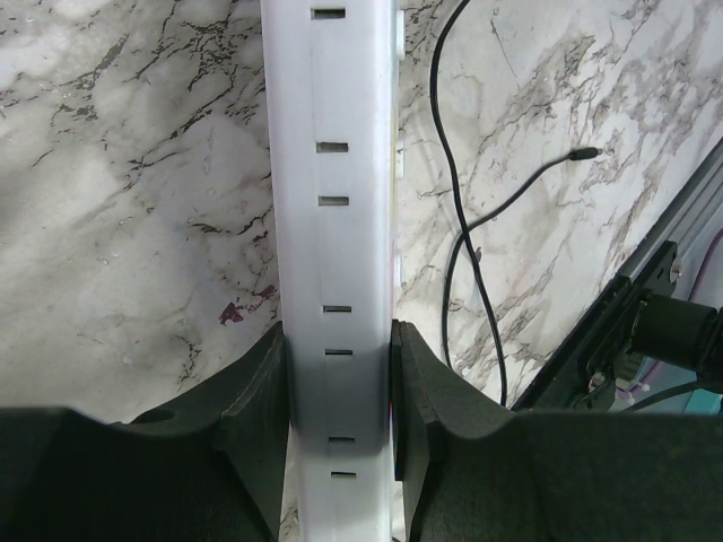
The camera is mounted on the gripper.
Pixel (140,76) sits 5.3 inches from the camera.
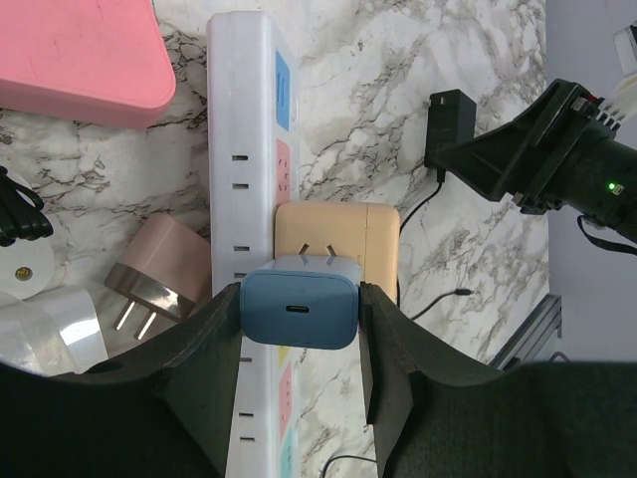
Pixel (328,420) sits 13.0 inches from the camera.
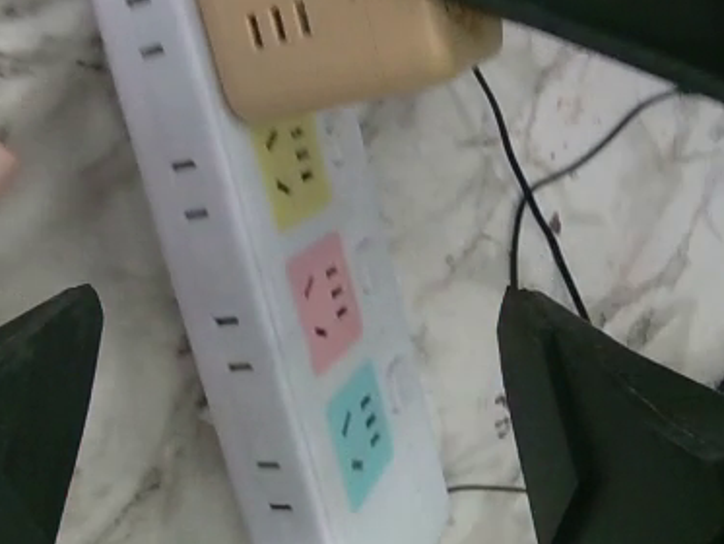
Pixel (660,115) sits 14.6 inches from the camera.
